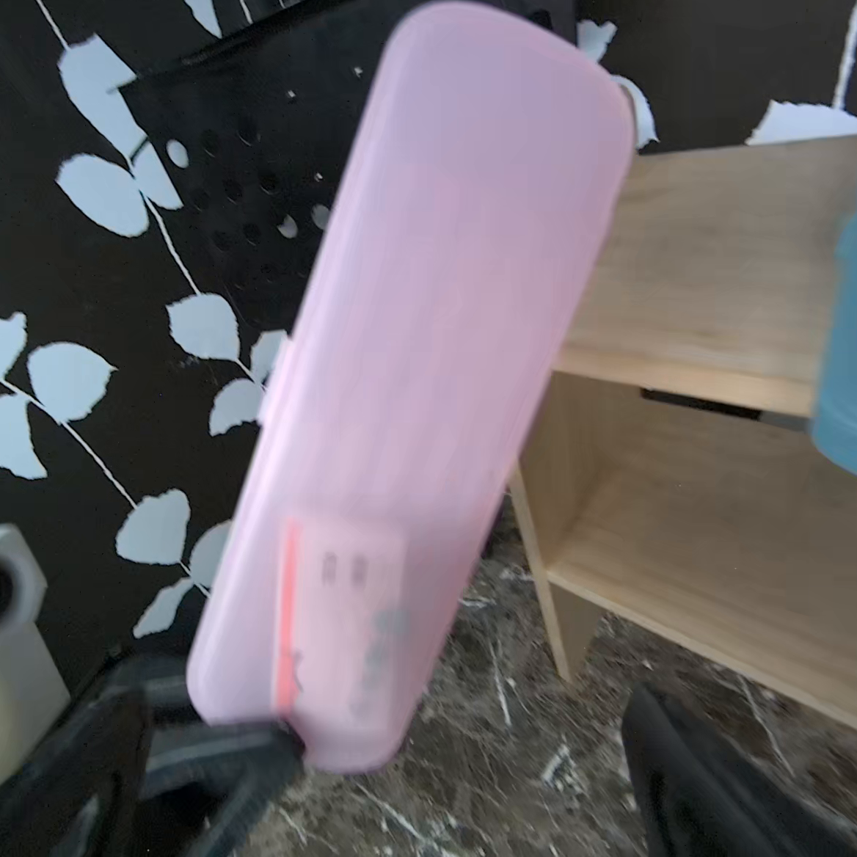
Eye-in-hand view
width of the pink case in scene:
68 mm
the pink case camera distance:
114 mm
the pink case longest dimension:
186 mm
